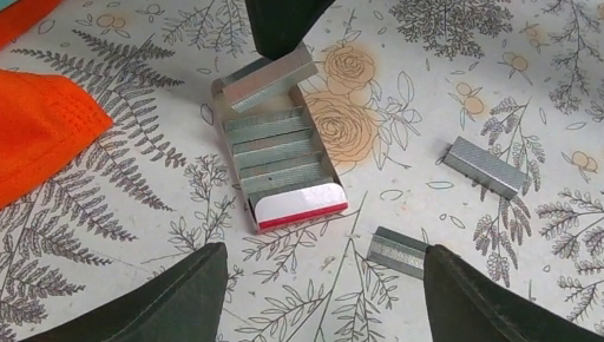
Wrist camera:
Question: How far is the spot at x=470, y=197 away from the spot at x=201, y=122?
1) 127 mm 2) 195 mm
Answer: 1) 127 mm

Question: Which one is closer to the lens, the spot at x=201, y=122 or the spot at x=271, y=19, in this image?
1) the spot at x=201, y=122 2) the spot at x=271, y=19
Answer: 2) the spot at x=271, y=19

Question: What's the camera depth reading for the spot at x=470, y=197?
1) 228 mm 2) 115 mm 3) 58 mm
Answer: 1) 228 mm

